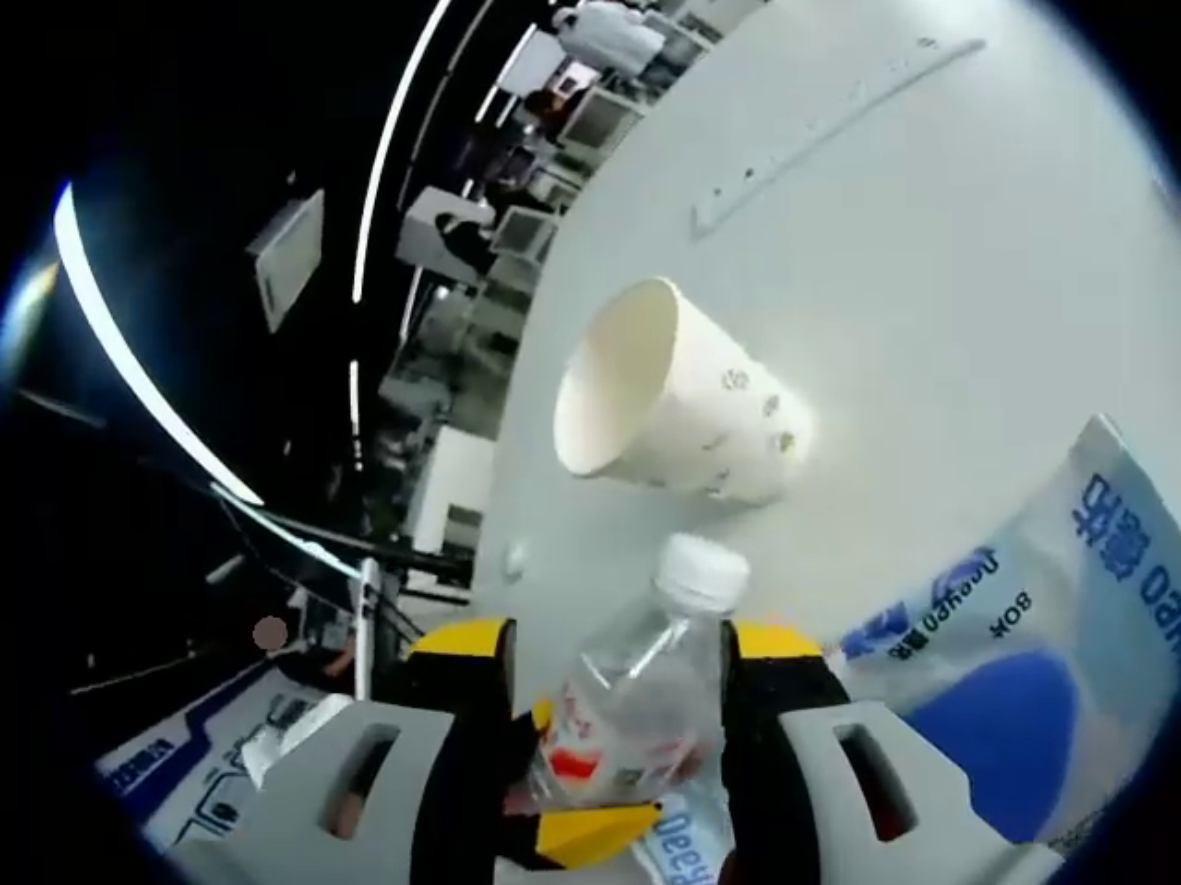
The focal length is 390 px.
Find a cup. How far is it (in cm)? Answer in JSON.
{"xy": [667, 406], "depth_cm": 9.6}
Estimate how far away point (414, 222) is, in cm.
349.7
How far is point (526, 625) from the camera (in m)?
0.314
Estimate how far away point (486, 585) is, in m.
0.451
